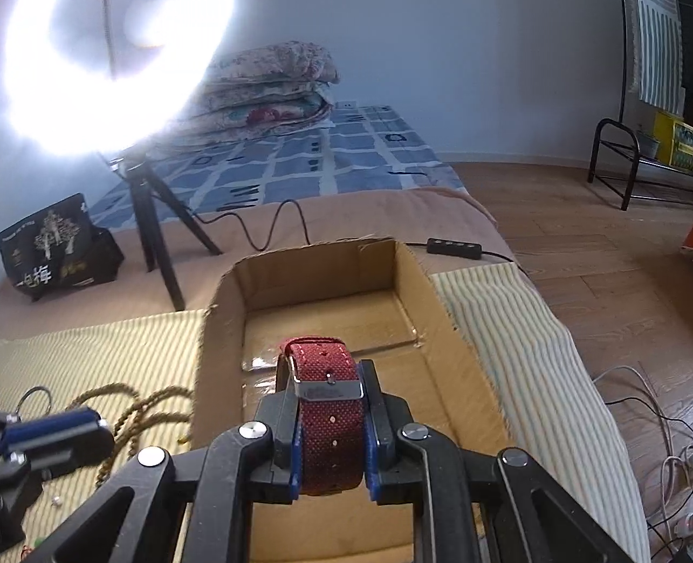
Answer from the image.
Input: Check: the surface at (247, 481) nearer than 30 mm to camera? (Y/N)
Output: N
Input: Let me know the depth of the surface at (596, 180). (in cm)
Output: 139.4 cm
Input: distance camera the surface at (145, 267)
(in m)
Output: 0.442 m
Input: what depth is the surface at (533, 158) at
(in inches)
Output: 61.2 in
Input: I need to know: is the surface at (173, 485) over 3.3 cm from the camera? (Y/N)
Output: Y
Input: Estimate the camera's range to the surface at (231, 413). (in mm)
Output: 221 mm
